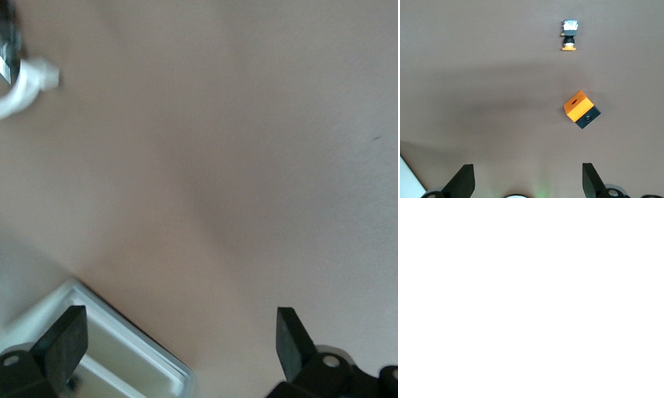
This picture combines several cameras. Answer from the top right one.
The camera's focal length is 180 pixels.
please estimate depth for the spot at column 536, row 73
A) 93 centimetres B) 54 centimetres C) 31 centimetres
B
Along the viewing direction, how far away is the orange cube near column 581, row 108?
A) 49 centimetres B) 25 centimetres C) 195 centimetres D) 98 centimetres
A
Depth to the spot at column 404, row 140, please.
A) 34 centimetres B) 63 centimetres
B
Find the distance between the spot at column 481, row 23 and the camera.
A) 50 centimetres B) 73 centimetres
A
